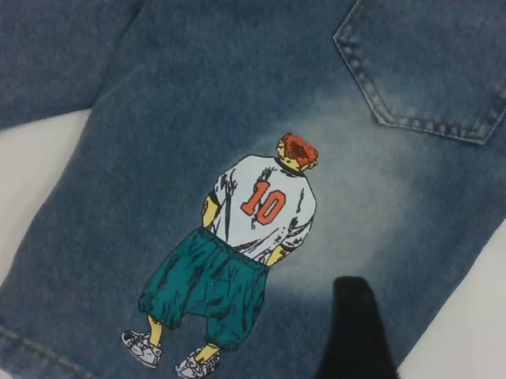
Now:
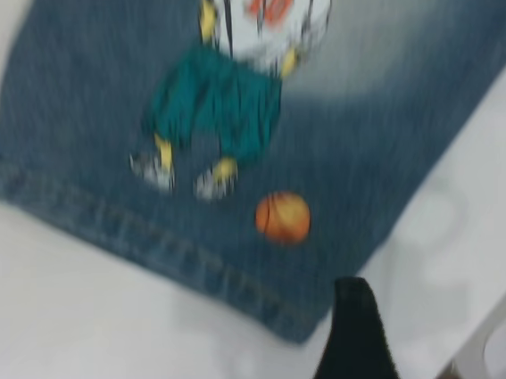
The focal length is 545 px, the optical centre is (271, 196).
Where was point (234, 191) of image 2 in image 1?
[213, 375]
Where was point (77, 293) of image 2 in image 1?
out of view
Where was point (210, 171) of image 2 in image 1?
[193, 354]
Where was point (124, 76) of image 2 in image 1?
[130, 258]
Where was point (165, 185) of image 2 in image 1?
[149, 364]
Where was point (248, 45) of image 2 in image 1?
[242, 241]
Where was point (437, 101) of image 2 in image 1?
[401, 306]
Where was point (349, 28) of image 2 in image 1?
[328, 236]
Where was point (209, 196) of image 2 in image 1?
[189, 378]
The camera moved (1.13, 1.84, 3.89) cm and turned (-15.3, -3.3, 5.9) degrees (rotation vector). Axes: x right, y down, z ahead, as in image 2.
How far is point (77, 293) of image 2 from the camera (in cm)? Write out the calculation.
In image 1: out of view, so can't triangulate
Estimated depth ≈ 29.0 cm
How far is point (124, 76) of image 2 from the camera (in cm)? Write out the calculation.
In image 1: (130, 258)
Lens distortion: small
With the camera's turn undone = (130, 258) rotated by (15.3, 3.3, -5.9) degrees = (162, 124)
Parallax in y = 124 - 76 = 48 px
Pixels from centre = 124 - 196 = -72 px
Depth = (focal length * move down - pixels from centre * move ahead) / parallax = (545 * 1.84 - (-72) * 3.89) / 48 = (1002.8 - (-280.08)) / 48 = 1282.88 / 48 = 26.7 cm
